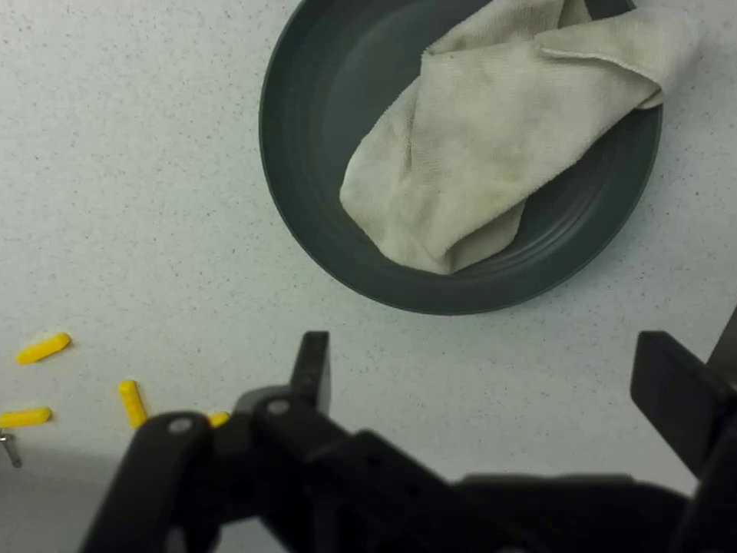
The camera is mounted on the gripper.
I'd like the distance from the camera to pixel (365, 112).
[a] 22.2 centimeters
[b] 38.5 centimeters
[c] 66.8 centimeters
[b]
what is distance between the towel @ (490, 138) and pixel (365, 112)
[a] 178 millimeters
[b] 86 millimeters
[b]
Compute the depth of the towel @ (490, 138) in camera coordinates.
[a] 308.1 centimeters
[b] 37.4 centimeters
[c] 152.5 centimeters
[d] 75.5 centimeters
[b]
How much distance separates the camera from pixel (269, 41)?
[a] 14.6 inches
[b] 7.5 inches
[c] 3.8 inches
[a]
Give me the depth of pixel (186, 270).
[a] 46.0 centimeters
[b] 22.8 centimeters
[a]
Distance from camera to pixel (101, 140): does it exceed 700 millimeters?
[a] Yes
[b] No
[b]
